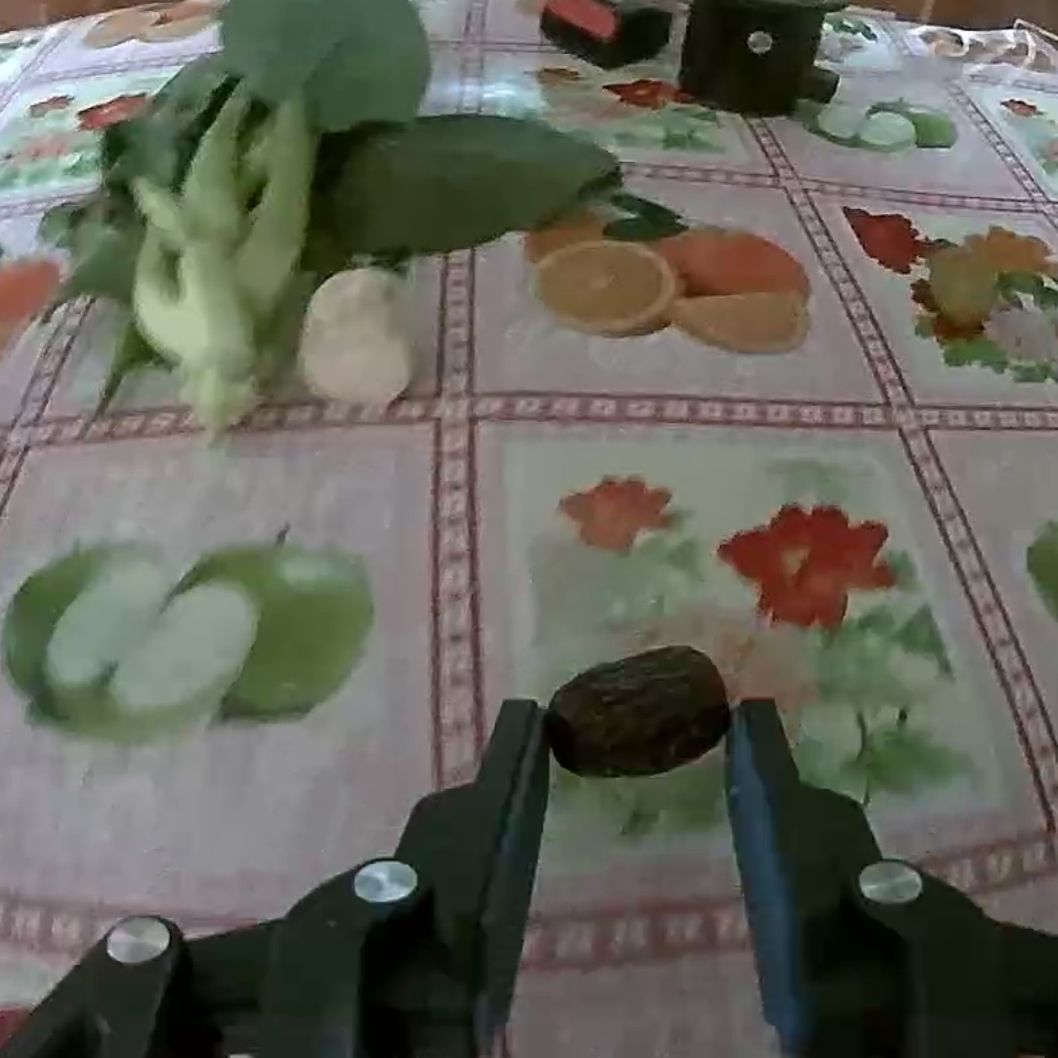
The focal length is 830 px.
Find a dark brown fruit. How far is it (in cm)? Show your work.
Position in the image: (640, 731)
Edge pixels: (620, 657), (653, 777)
Size in pixels = sqrt((653 - 620)^2 + (777 - 657)^2) = 124 px
True size: about 1.9 cm
Depth = focal length * true size / size in pixels = 830 * 1.9 / 124 = 12.7 cm
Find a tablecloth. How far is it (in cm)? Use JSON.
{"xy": [445, 526], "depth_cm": 17.5}
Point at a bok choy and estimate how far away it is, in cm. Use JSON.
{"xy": [243, 202], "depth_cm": 19.0}
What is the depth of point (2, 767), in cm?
12.4
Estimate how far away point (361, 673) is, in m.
0.15
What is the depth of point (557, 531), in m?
0.18
